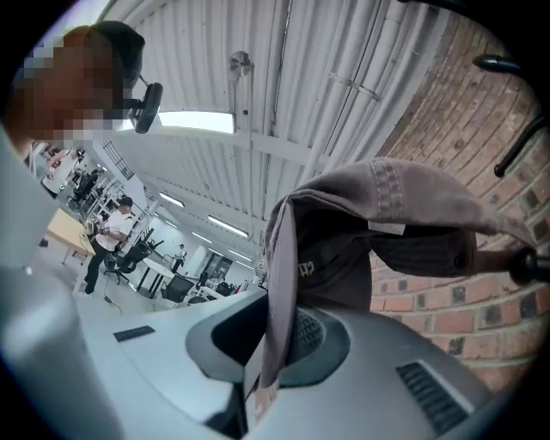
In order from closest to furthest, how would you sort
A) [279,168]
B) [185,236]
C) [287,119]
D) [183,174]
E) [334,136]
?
[334,136] < [287,119] < [279,168] < [183,174] < [185,236]

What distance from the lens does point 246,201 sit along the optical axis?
8.521 ft

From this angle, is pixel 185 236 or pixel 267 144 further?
pixel 185 236

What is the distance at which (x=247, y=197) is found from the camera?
8.104ft

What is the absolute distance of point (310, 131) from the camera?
1157 mm

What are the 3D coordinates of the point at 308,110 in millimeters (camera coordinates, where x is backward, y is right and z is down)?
(-994, 323, -1089)

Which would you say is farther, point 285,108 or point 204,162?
point 204,162

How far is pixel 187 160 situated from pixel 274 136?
1.85 m

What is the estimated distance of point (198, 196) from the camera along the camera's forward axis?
10.112 feet

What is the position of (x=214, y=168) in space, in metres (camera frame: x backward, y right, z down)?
(-2.074, -1.055, -0.988)

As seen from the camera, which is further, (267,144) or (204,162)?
(204,162)

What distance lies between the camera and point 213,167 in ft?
6.73

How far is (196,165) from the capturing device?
2.15 m

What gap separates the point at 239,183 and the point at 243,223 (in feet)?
3.93

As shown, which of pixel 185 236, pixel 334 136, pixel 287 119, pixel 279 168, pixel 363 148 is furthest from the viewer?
pixel 185 236

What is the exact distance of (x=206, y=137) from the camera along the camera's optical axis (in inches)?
53.59

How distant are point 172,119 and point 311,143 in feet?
5.33

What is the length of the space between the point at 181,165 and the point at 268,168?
79.56 inches

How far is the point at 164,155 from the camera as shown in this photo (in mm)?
2191

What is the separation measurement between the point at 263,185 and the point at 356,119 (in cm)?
158.9

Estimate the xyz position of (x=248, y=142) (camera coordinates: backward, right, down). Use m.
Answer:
(-1.294, -0.284, -0.909)

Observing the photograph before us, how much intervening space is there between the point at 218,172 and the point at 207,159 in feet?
0.97

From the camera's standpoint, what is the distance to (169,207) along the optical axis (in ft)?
13.34
